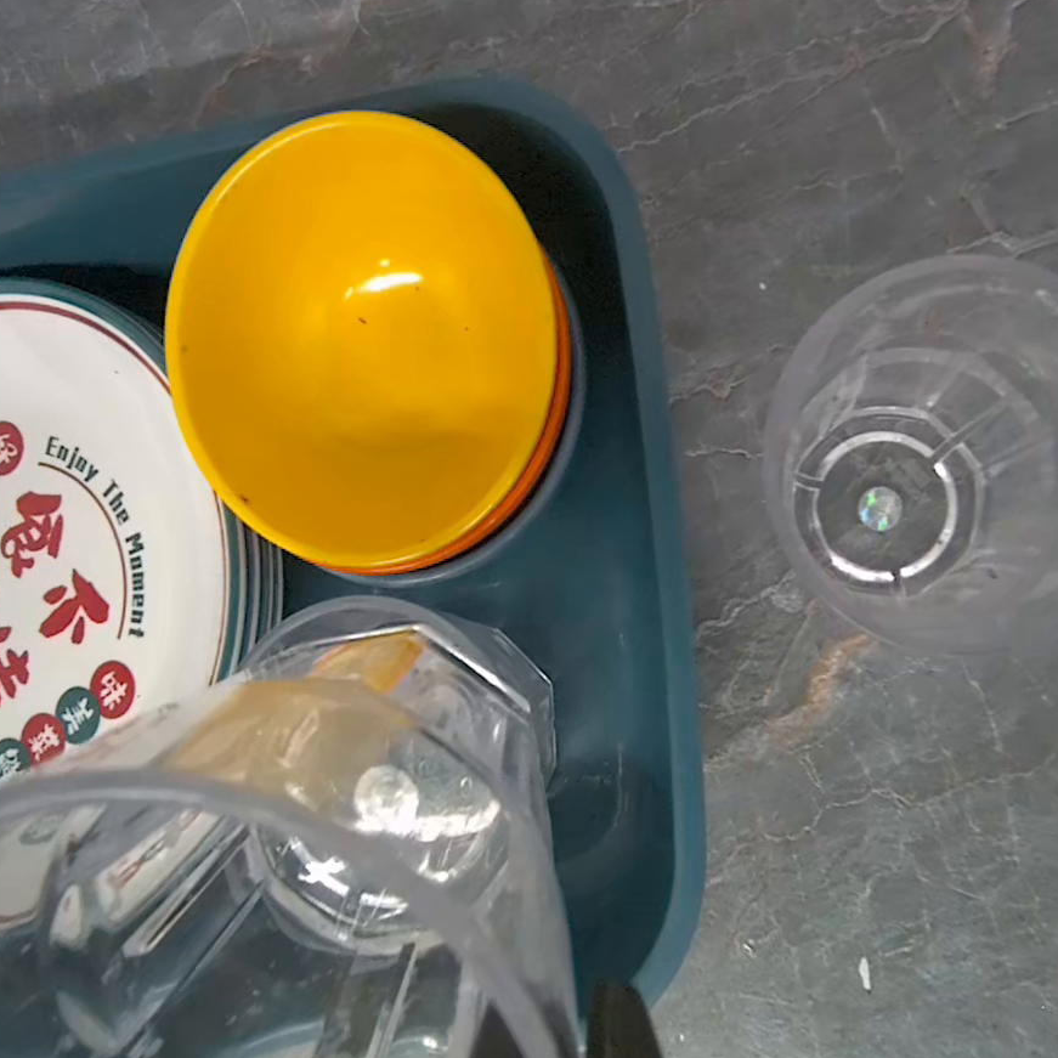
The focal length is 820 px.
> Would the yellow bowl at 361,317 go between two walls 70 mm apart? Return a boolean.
False
